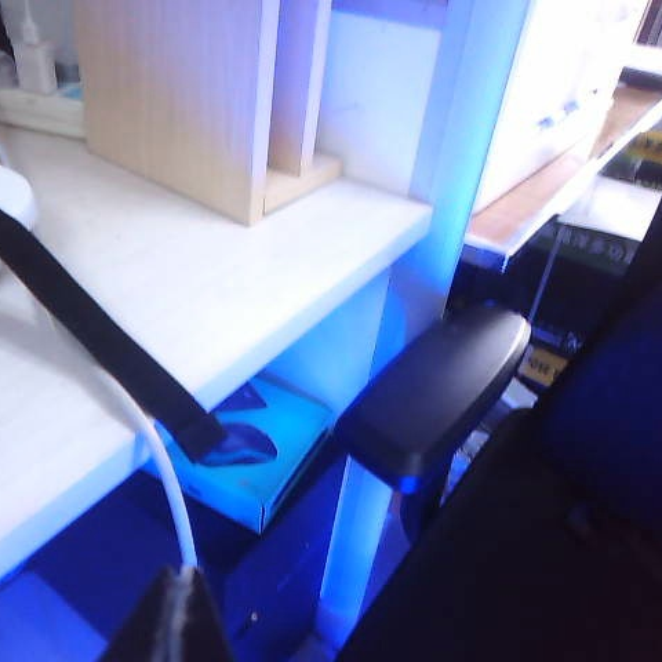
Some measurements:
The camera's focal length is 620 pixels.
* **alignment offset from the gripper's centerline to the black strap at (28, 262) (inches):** left by 4.3 / down by 2.0
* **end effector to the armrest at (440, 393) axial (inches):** 12.8
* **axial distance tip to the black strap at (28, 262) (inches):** 9.7
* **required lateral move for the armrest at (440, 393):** right
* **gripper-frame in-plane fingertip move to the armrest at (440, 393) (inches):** right by 6.0 / down by 7.4
